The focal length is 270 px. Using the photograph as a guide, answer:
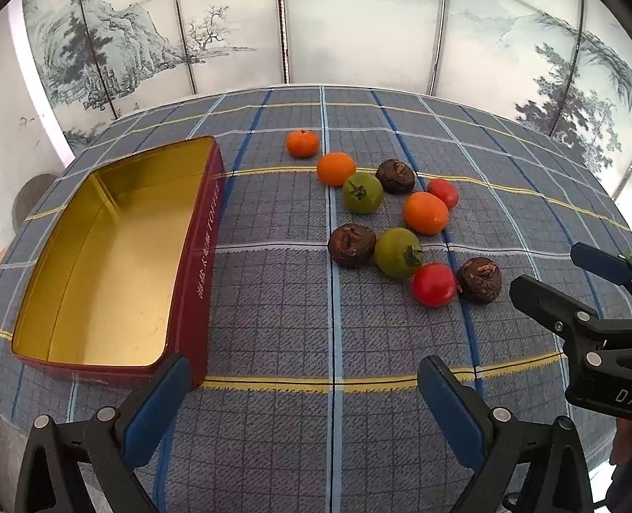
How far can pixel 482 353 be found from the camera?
0.157 m

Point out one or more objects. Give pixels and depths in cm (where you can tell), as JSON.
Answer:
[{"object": "plaid tablecloth", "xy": [281, 314], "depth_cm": 17.7}, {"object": "open red toffee tin", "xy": [197, 261], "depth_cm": 16.4}, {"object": "painted folding screen", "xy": [346, 29]}]

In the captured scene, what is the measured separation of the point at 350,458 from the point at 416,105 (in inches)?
21.69

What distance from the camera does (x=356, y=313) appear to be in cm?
17.8

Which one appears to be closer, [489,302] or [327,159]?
[489,302]

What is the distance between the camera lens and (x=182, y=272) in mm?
142

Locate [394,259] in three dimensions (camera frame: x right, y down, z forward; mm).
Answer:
(52, 1, 174)

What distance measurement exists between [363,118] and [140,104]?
1209 millimetres

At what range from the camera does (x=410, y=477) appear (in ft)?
0.360

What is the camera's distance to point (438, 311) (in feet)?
0.582

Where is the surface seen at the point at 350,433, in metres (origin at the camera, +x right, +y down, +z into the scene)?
(0.021, 0.101, 0.129)

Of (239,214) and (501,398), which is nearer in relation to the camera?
(501,398)

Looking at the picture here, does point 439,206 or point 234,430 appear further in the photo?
point 439,206

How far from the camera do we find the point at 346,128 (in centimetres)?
35.1

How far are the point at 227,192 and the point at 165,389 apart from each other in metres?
0.221

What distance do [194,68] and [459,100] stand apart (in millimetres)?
1034

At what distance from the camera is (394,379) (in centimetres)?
14.9

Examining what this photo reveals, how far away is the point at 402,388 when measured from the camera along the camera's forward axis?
0.478 ft
